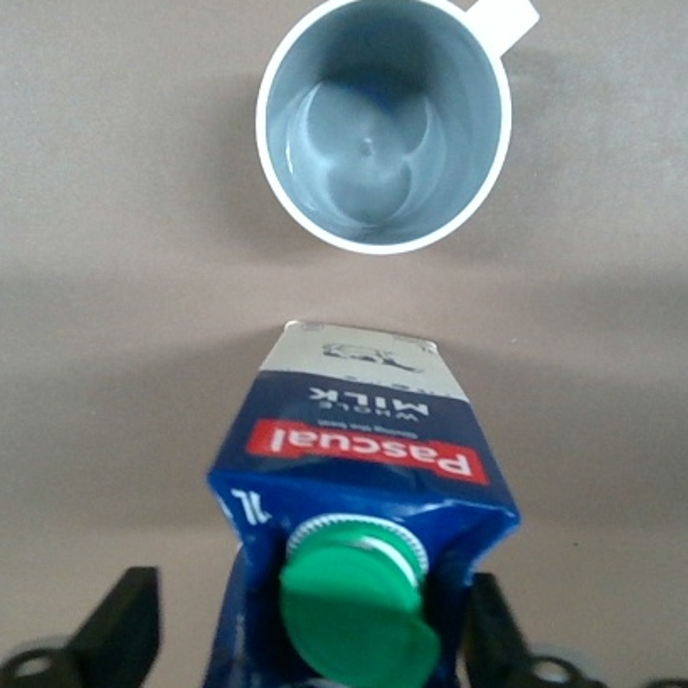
Looking at the image, is the milk at 364,449 situated on the gripper's left or right? Answer in a sentence.
Answer:
In the photo, the milk at 364,449 is found to the right of the gripper.
fingertips to the cup at 381,121, full move in tool frame pls
Answer in a sentence.
Answer:
The displacement from the fingertips to the cup at 381,121 in the end-effector frame is 0.9 in to the right, 6.4 in up and 5.8 in forward.
From what the wrist cam shows, up or down to be dead-on the milk at 364,449? Answer in a sentence.
Answer:
In the wrist camera frame, the gripper points at the milk at 364,449 by going up.
